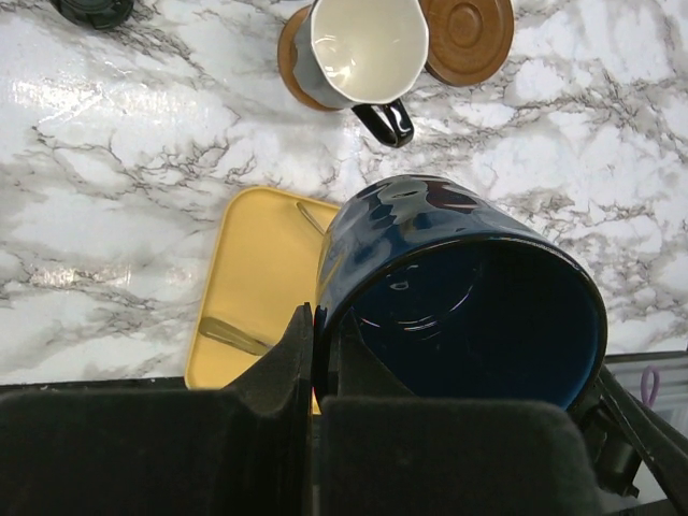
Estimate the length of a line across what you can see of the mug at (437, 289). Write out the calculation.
Physical size ≈ 8.6 cm
Edge pixels: (317, 284), (600, 297)
Size in pixels = √((600 − 317)² + (297 − 284)²) = 283 px
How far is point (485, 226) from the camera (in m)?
0.113
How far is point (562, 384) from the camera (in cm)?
14.1
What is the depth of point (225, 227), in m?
0.387
